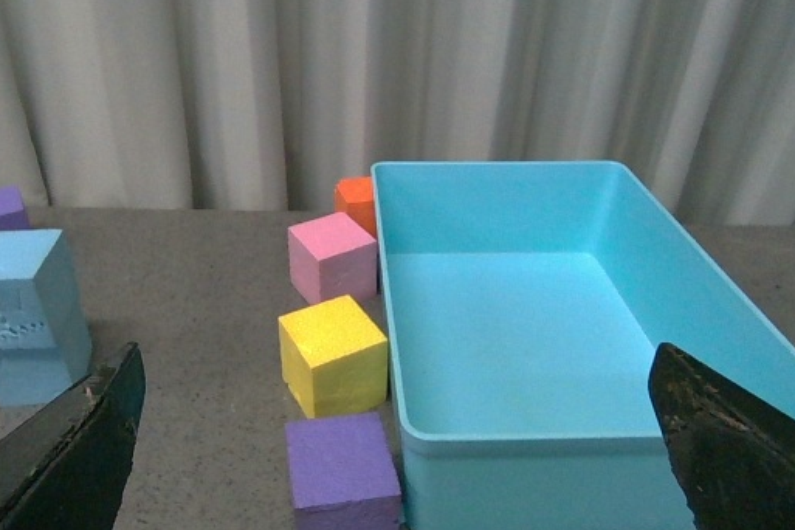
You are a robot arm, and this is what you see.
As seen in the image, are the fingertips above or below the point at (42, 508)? Above.
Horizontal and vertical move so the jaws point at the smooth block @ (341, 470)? Left 0.4 cm, down 22.4 cm.
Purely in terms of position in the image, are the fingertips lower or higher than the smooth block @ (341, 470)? Higher.
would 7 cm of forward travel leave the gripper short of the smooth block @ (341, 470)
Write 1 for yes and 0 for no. 1
